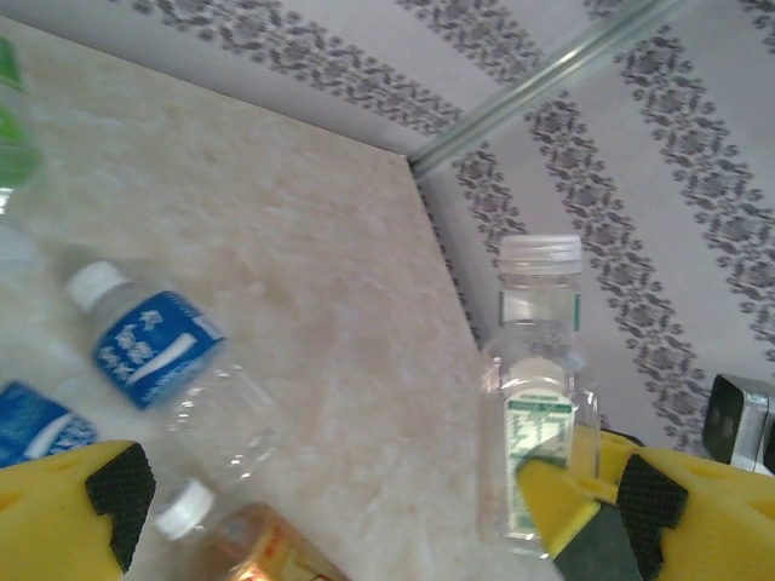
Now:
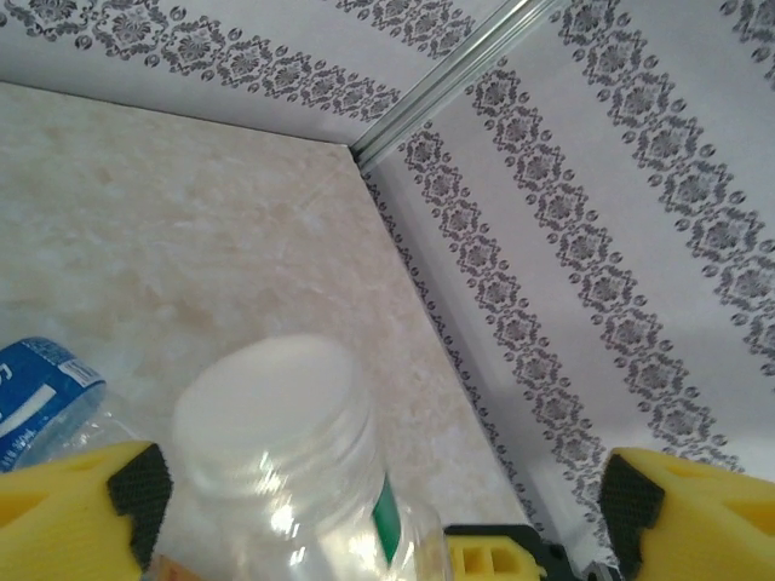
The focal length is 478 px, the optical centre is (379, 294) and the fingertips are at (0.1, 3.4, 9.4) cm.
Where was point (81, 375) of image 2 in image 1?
[211, 329]
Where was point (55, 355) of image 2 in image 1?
[189, 309]
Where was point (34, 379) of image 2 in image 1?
[176, 327]
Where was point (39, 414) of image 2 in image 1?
[181, 358]
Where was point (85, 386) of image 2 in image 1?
[214, 340]
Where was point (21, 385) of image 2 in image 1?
[166, 330]
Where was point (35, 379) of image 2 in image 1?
[177, 327]
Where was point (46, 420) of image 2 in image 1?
[185, 365]
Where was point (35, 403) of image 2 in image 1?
[177, 348]
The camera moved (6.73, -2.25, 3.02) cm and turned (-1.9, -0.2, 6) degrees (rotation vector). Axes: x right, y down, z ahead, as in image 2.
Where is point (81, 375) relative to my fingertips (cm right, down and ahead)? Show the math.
Same point in image 1: (211, 329)
Lens distortion: small
With the camera's turn undone = (211, 329) rotated by (1.9, 0.2, -6) degrees = (217, 330)
Disparity in x = 217 - 81 = 136 px
Pixels from centre = 217 - 379 = -162 px
Depth = (focal length * move right - pixels from centre * move ahead) / disparity = (478 * 6.73 - (-162) * 3.02) / 136 = (3216.94 - (-489.24)) / 136 = 3706.18 / 136 = 27.3 cm
Right of the camera ≈ -17.2 cm
Down from the camera ≈ 4.7 cm
From the fingertips = (right, down, depth) - fingertips = (-17.2, 4.7, 27.3) - (0.1, 3.4, 9.4) = (-17.3, 1.3, 17.9) cm
Would closing now pinch that exact spot? no
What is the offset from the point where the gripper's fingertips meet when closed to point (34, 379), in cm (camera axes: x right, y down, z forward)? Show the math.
Same point in image 1: (176, 327)
Lens distortion: small
With the camera's turn undone = (176, 327) rotated by (1.9, 0.2, -6) degrees = (182, 332)
Disparity in x = 182 - 34 = 148 px
Pixels from centre = 182 - 379 = -197 px
Depth = (focal length * move right - pixels from centre * move ahead) / disparity = (478 * 6.73 - (-197) * 3.02) / 148 = (3216.94 - (-594.94)) / 148 = 3811.88 / 148 = 25.8 cm
Right of the camera ≈ -18.9 cm
Down from the camera ≈ 4.7 cm
From the fingertips = (right, down, depth) - fingertips = (-18.9, 4.7, 25.8) - (0.1, 3.4, 9.4) = (-19.0, 1.3, 16.4) cm
Would closing now pinch that exact spot? no
